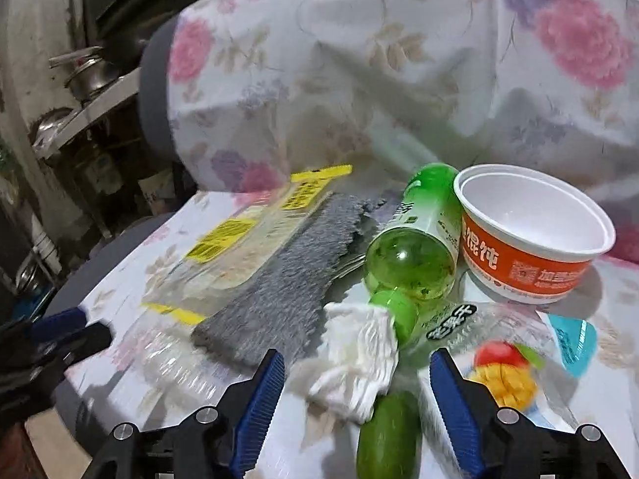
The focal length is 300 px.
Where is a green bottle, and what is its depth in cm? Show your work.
Position in the image: (411, 258)
Opposite edges: (383, 229), (454, 273)
Apparent size = sqrt((454 - 383)^2 + (273 - 229)^2) = 84 px
True size: about 5.7 cm
Depth = focal length * true size / apparent size = 300 * 5.7 / 84 = 20.4 cm
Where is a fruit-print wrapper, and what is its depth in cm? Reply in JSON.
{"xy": [531, 358], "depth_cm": 13.9}
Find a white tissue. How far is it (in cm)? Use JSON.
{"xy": [354, 365], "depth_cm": 14.9}
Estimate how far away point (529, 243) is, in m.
0.172
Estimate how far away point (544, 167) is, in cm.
25.3
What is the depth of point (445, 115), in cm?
25.9
